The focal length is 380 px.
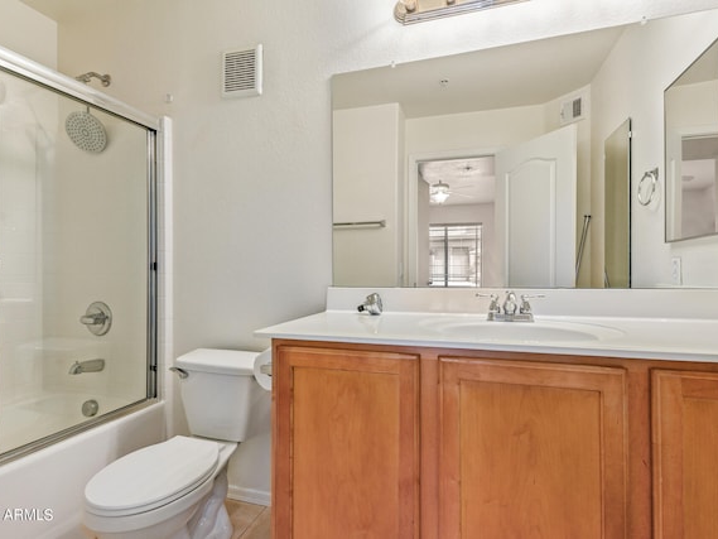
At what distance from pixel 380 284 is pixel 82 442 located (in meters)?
1.34

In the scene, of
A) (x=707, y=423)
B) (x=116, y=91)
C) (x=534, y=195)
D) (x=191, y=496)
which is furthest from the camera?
(x=116, y=91)

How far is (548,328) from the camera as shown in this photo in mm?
1219

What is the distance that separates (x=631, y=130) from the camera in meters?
1.35

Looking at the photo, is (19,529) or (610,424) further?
(19,529)

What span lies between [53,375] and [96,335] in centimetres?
26

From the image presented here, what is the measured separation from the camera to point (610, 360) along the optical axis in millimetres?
852

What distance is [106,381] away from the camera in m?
1.94

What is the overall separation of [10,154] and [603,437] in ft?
8.05

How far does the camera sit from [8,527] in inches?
51.1

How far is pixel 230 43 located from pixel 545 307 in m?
1.85

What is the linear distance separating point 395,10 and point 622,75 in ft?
2.98

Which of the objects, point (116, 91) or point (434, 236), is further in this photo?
point (116, 91)

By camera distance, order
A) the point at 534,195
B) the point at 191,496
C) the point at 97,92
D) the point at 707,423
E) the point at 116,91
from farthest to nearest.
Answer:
the point at 116,91 > the point at 97,92 > the point at 534,195 > the point at 191,496 > the point at 707,423

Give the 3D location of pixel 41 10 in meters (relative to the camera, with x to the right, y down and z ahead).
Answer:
(-1.73, -1.41, 2.11)

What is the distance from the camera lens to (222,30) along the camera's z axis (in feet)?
6.08

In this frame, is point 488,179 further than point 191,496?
Yes

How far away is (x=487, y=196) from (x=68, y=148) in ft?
6.57

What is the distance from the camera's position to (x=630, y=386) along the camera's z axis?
83 cm

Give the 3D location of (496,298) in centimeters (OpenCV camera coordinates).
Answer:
(50, 11, 136)

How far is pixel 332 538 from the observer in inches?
42.0

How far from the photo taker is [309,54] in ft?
5.61

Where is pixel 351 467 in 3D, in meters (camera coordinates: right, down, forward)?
(-0.02, 0.55, 1.05)
